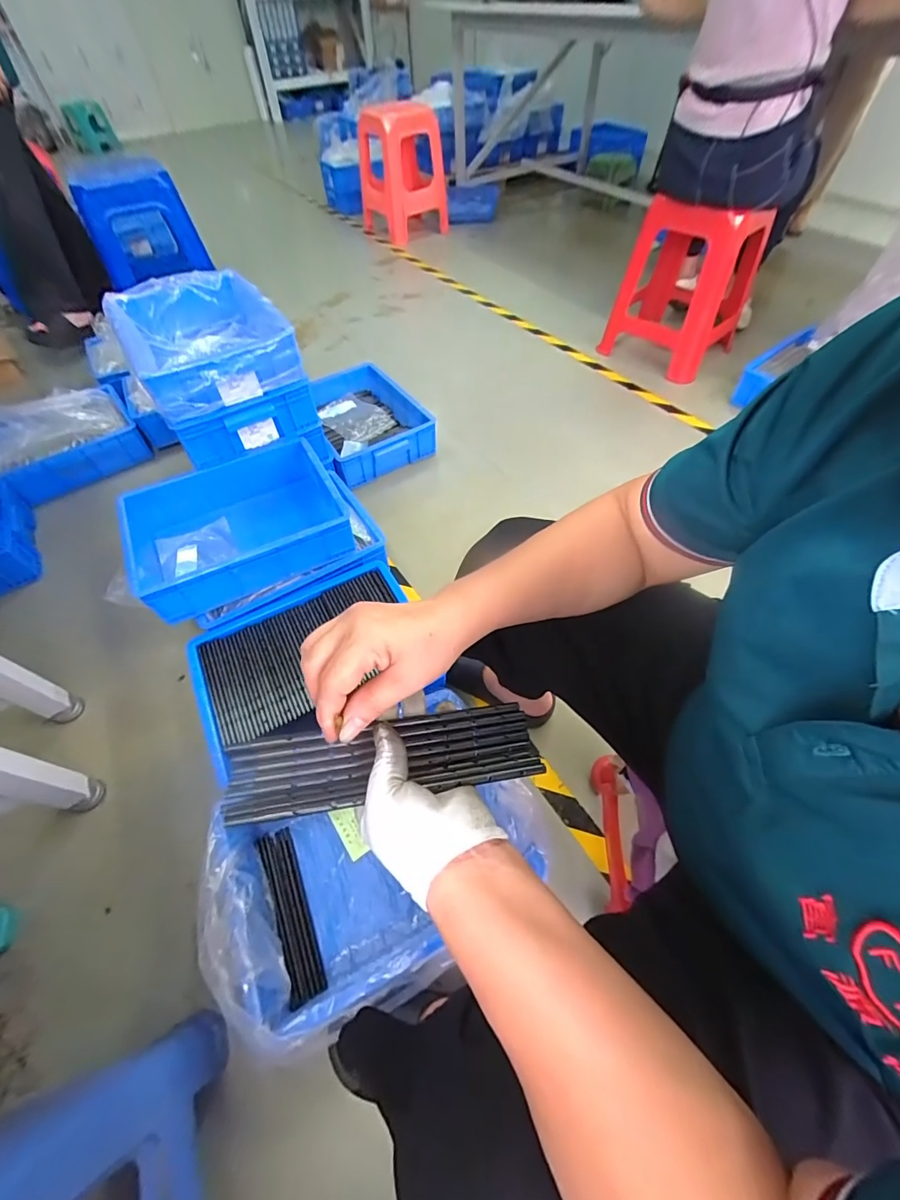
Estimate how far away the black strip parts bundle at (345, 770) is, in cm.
32.6
